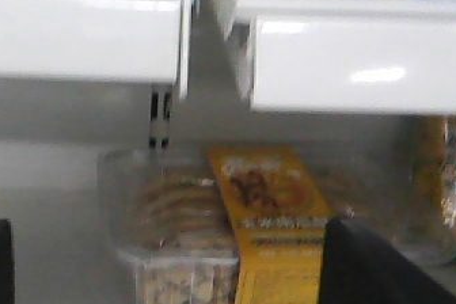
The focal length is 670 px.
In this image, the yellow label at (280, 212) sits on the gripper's right.
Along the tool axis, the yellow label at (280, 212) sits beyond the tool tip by 0.301 m.
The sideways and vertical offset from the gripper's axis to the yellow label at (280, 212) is 0.080 m right and 0.170 m down.
